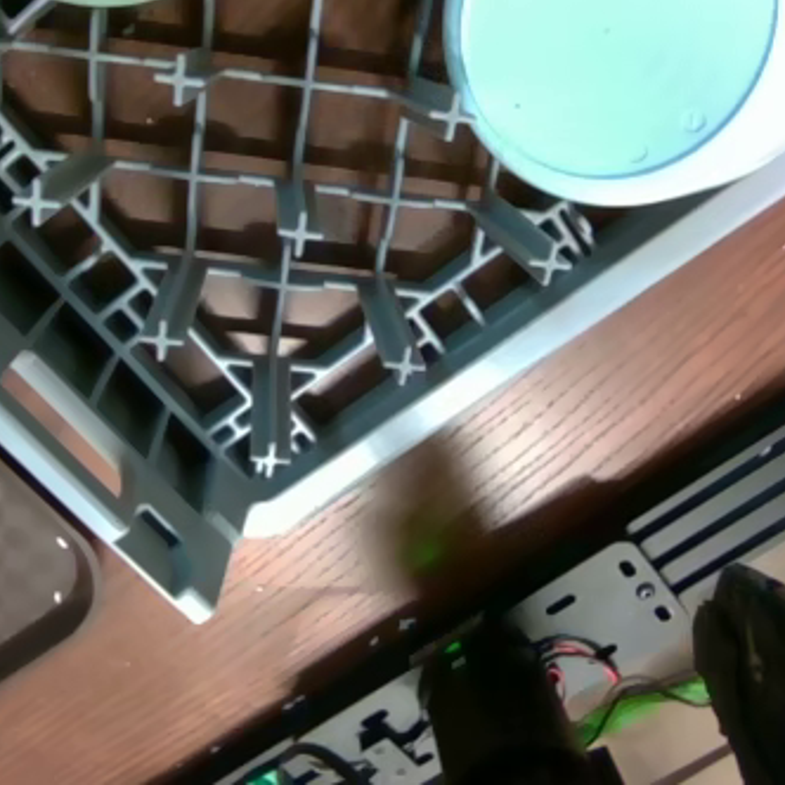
The lateral correction needed for the light-blue bowl at (627, 53) is to the right.
Measured in the wrist cam image, the light-blue bowl at (627, 53)'s vertical distance from the end effector's aim line is 6.0 centimeters up.
For the fingertips to be even with the light-blue bowl at (627, 53), the arm must advance 14.6 centimeters.
